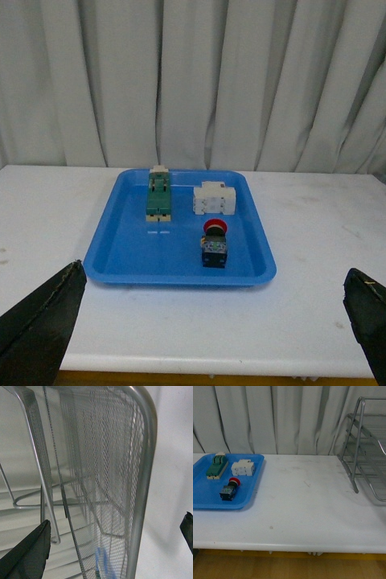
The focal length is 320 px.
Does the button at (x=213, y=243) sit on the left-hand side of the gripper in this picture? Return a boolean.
False

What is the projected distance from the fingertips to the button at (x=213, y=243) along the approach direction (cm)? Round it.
30 cm

